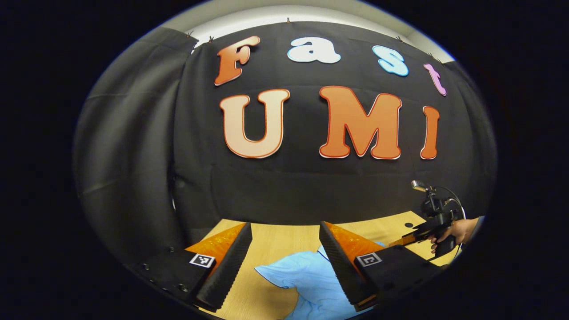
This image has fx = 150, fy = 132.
[INFO] which farther pixel (357, 139) vs pixel (180, 230): pixel (180, 230)
[INFO] spatial distance pixel (180, 230) to pixel (233, 205): 18.0 inches
[INFO] pixel (357, 228) observed depth: 21.0 inches
[INFO] pixel (310, 154) depth: 21.2 inches
[INFO] pixel (357, 139) to pixel (357, 228) straight line: 17.9 inches
[INFO] camera depth of pixel (211, 162): 25.8 inches
[INFO] which farther pixel (200, 250) vs pixel (233, 205): pixel (233, 205)
[INFO] pixel (200, 250) to pixel (310, 154) dist: 19.9 inches
